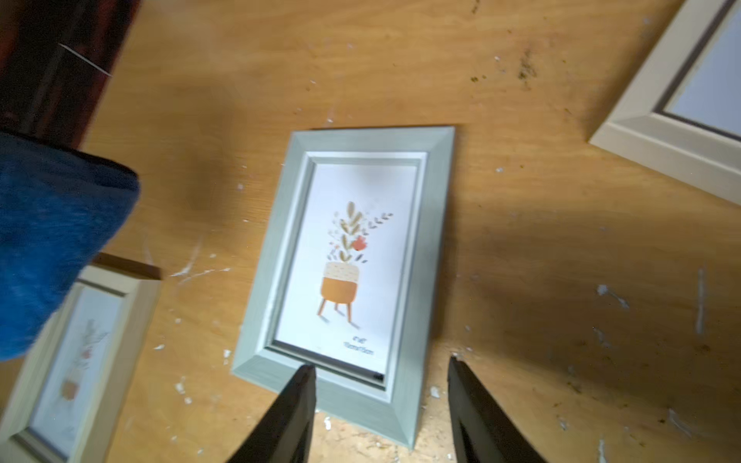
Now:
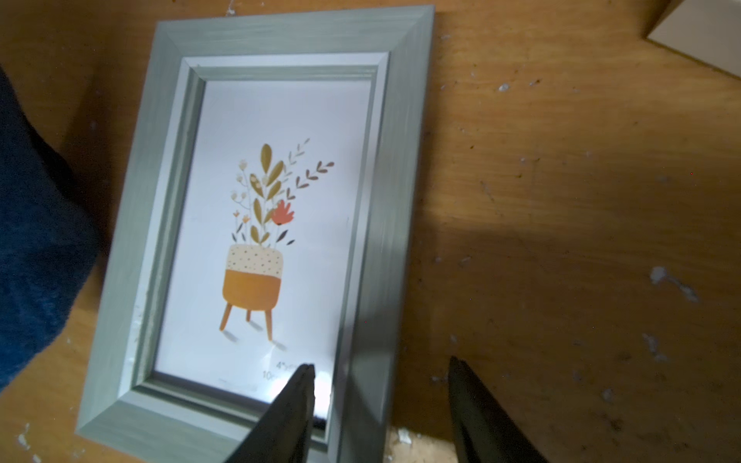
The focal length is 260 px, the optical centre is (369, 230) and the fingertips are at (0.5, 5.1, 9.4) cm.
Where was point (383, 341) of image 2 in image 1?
[421, 328]
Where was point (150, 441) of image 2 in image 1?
[275, 379]
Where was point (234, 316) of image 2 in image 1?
[327, 307]
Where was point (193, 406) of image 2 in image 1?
[301, 360]
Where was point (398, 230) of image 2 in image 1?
[431, 257]
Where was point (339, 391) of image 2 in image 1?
[393, 357]
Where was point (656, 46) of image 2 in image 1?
[595, 147]
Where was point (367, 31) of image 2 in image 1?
[414, 140]
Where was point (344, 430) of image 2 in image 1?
[395, 381]
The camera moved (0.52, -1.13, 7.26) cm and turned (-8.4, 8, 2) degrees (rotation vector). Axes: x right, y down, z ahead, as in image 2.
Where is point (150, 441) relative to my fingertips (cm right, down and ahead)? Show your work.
Match in image 1: (275, 379)
Lens distortion: small
Without the rotation = (275, 379) rotated by (8.4, -8, -2) degrees = (245, 343)
Parallax in y = 343 - 441 = -98 px
Pixels from centre = 343 - 230 = 113 px
Depth = (focal length · move down - pixels from centre · move ahead) / parallax = (260 · (-1.13) - 113 · 7.26) / (-98) = (-293.8 - 820.38) / (-98) = -1114.18 / (-98) = 11.4 cm
Right of the camera ≈ -9.7 cm
Down from the camera ≈ 8.7 cm
From the fingertips = (right, down, depth) - fingertips = (-9.7, 8.7, 11.4) - (0.5, 5.1, 9.4) = (-10.2, 3.6, 2.0) cm
Between the fingers? no
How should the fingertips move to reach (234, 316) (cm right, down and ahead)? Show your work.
Match in image 1: (327, 307)
Lens distortion: small
Without the rotation = (327, 307) rotated by (8.4, -8, -2) degrees = (293, 271)
Parallax in x = 293 - 234 = 59 px
Pixels from centre = 293 - 369 = -76 px
Depth = (focal length · move right - pixels from centre · move ahead) / parallax = (260 · 0.52 - (-76) · 7.26) / 59 = (135.2 - (-551.76)) / 59 = 686.96 / 59 = 11.6 cm
Right of the camera ≈ -6.0 cm
Down from the camera ≈ 3.6 cm
From the fingertips = (right, down, depth) - fingertips = (-6.0, 3.6, 11.6) - (0.5, 5.1, 9.4) = (-6.5, -1.5, 2.2) cm
Between the fingers? no
